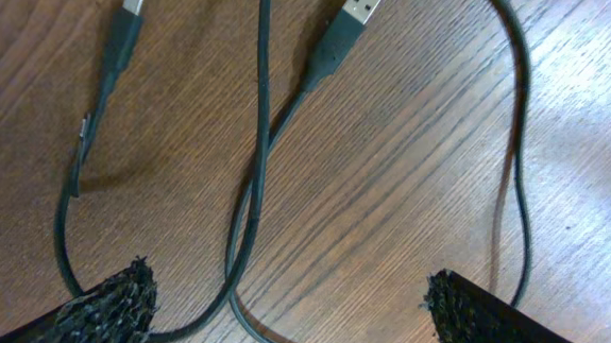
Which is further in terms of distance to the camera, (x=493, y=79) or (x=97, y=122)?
(x=493, y=79)

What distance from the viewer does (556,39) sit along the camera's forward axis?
0.580 ft

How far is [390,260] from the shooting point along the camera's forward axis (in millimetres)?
191

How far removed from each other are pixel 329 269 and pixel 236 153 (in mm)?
79

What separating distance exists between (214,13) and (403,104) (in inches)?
3.85

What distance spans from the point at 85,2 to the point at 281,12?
0.080 metres

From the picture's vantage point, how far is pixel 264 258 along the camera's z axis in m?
0.177

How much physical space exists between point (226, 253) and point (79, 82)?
0.102m

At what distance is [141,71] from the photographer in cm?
14.7

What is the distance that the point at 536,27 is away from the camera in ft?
0.569

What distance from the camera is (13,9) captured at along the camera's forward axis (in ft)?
0.437

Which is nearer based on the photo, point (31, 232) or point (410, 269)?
point (31, 232)

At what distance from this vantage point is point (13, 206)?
0.150m

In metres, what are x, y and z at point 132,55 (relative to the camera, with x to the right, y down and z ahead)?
(-0.074, -0.050, 0.145)

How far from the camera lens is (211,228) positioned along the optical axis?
16.9 cm

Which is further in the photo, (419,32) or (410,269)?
(410,269)

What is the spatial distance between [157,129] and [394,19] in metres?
0.120

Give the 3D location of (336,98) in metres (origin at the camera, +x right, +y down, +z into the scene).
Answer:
(0.015, -0.035, 0.164)

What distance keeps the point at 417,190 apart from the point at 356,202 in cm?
3.4

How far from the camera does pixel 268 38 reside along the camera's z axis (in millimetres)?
151

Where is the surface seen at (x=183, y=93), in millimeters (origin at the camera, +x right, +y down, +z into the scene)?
(-54, -35, 152)
